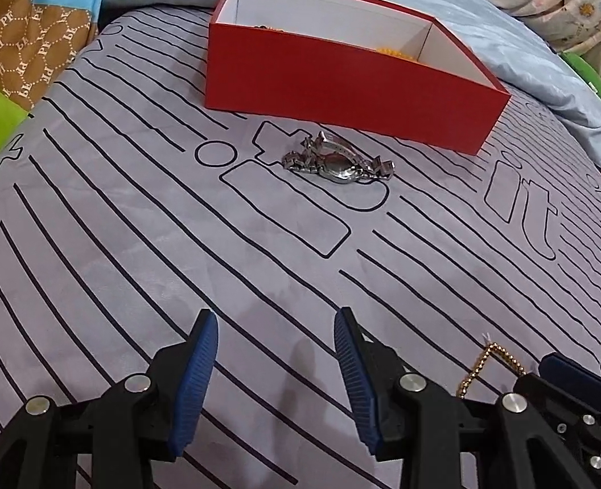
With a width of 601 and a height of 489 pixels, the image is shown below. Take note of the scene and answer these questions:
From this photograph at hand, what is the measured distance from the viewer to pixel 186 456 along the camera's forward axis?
0.11m

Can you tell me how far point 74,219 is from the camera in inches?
5.97

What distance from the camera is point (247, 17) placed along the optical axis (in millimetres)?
321

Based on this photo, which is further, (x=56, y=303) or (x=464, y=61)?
(x=464, y=61)

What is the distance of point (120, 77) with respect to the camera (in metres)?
0.23

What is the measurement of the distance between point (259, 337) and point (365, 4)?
1.164ft

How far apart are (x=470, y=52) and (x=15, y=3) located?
47.0 centimetres

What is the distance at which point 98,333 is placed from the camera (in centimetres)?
12.8

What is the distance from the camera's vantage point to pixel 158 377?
0.264 ft

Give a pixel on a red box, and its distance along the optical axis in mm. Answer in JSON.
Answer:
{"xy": [346, 89], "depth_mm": 219}

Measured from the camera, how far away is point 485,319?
0.18 meters

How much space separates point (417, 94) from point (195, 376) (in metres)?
0.22

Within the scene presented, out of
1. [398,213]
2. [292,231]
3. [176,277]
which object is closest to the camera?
[176,277]

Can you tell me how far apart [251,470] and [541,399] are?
0.14m

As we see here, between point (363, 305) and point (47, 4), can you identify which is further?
point (47, 4)

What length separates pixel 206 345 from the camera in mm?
105

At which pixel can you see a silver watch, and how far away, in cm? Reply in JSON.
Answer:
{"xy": [333, 162], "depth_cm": 21.7}

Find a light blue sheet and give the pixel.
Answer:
(529,43)

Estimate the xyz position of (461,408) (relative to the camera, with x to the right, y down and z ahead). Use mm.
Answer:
(41, 41, 74)

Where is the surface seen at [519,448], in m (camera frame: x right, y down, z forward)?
(0.047, 0.044, 0.054)
